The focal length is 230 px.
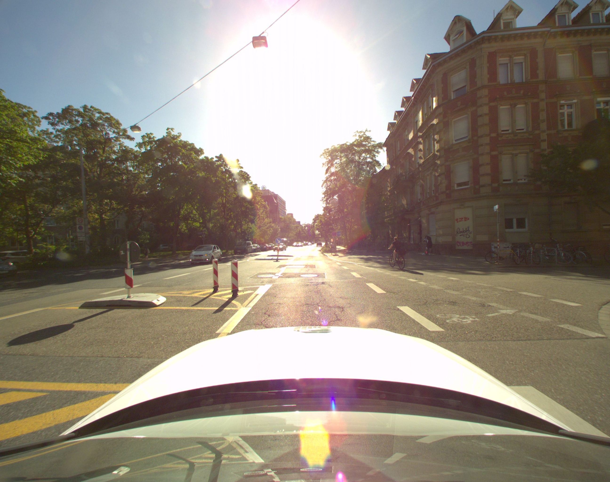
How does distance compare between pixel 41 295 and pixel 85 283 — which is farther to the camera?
pixel 85 283

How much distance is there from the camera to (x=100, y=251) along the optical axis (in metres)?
22.2

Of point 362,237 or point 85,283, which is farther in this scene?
point 362,237

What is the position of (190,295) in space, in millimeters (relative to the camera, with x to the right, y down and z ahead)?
(-3549, 1629, 6789)

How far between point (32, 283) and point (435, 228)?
26668 millimetres

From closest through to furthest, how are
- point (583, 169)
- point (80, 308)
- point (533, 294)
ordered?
point (80, 308)
point (533, 294)
point (583, 169)

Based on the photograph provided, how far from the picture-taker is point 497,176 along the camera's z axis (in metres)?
16.4

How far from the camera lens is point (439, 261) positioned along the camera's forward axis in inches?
572

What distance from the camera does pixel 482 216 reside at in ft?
54.6

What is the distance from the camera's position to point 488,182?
1640 centimetres

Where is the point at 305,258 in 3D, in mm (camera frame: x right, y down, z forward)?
(-365, 1807, 22637)

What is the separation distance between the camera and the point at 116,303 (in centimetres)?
565

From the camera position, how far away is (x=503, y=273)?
9814 millimetres

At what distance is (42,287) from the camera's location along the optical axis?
30.9 feet

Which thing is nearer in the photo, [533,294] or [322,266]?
[533,294]

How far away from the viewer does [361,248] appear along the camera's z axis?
103 ft

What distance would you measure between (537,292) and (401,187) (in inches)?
935

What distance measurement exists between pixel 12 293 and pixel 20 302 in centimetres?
296

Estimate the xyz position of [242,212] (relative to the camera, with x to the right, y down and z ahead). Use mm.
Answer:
(-9967, -3914, 33919)

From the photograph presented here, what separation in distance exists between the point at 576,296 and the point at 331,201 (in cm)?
3802

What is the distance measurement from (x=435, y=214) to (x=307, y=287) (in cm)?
1762

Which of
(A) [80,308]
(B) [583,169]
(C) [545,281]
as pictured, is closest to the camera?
(A) [80,308]

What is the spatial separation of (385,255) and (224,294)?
667 inches
